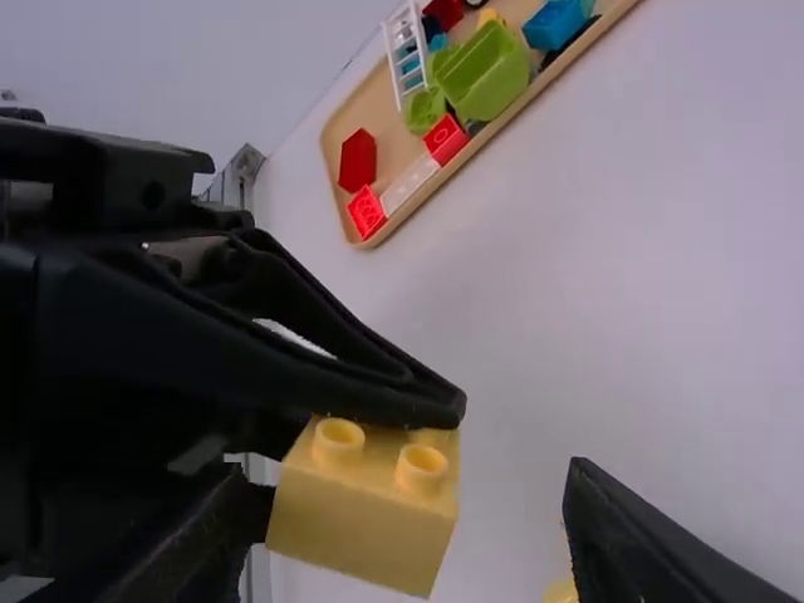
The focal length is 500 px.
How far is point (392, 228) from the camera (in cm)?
42.6
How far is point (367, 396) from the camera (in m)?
0.093
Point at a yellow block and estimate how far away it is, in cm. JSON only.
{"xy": [362, 518], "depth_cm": 8.4}
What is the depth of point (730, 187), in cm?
24.9
